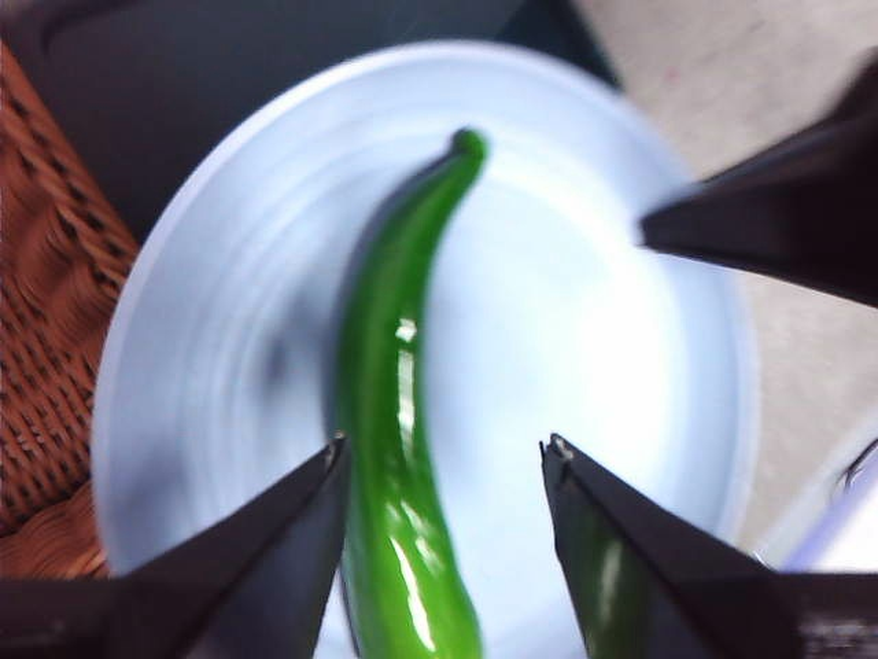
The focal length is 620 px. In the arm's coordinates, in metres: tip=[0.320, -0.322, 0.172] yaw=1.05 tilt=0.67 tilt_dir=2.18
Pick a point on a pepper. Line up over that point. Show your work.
Pepper: at (398, 453)
Spot straight below the gripper: (389, 464)
Offset right in the picture ≈ 0.003 m
Offset up in the picture ≈ 0.003 m
Picture right, in the arm's axes = (cos(yaw), sin(yaw)) = (cos(1.05), sin(1.05)) = (0.498, 0.867)
Picture up, in the arm's axes = (-sin(yaw), cos(yaw)) = (-0.867, 0.498)
Move = offset right * picture right + offset up * picture up = 0.003 * (0.498, 0.867) + 0.003 * (-0.867, 0.498) = (-0.001, 0.004) m
Target = tip + move = (0.320, -0.322) + (-0.001, 0.004) = (0.319, -0.318) m
Distance to move = sqrt((-0.001)^2 + 0.004^2) = 0.004 m
Lined up before moving (within 0.02 m)? 0.004 < 0.02, so yes
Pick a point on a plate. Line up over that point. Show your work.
Plate: at (205, 342)
Spot straight below the gripper: (389, 464)
Offset right in the picture ≈ -0.054 m
Offset up in the picture ≈ 0.035 m
Picture right, in the arm's axes = (cos(yaw), sin(yaw)) = (cos(1.05), sin(1.05)) = (0.498, 0.867)
Picture up, in the arm's axes = (-sin(yaw), cos(yaw)) = (-0.867, 0.498)
Move = offset right * picture right + offset up * picture up = -0.054 * (0.498, 0.867) + 0.035 * (-0.867, 0.498) = (-0.057, -0.029) m
Target = tip + move = (0.320, -0.322) + (-0.057, -0.029) = (0.263, -0.351) m
Distance to move = sqrt((-0.057)^2 + (-0.029)^2) = 0.064 m
Lined up before moving (within 0.02 m)? 0.064 >= 0.02, so no
